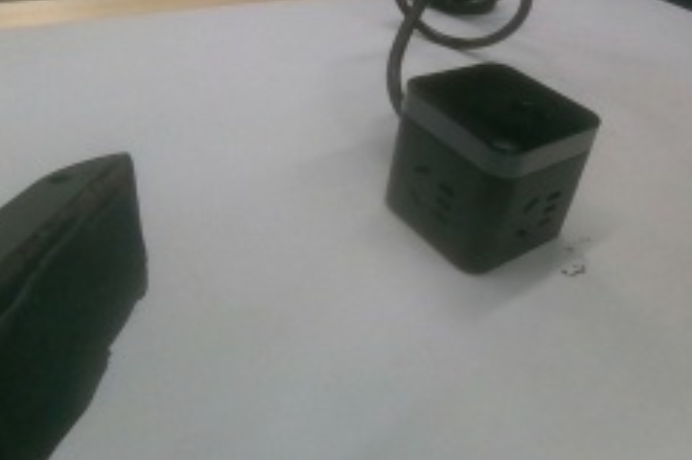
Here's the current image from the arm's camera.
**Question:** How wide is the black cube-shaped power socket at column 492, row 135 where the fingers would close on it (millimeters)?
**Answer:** 74 mm

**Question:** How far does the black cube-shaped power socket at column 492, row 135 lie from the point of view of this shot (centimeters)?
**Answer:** 21.8 cm

